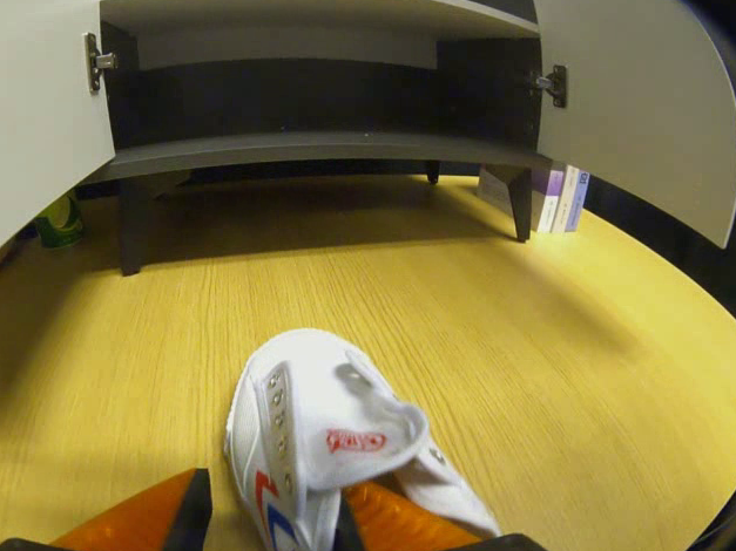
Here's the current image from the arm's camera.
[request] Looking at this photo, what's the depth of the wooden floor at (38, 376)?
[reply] 19.0 centimeters
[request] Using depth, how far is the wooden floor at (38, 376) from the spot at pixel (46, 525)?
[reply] 14.0 centimeters
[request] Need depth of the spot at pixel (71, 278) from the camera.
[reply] 30.7 centimeters
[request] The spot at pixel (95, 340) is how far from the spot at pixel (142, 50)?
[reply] 49.6 centimeters
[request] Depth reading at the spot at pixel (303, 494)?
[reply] 11.7 centimeters
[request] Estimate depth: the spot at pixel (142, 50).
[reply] 39.7 centimeters
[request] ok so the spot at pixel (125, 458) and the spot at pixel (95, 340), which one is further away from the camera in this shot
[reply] the spot at pixel (95, 340)
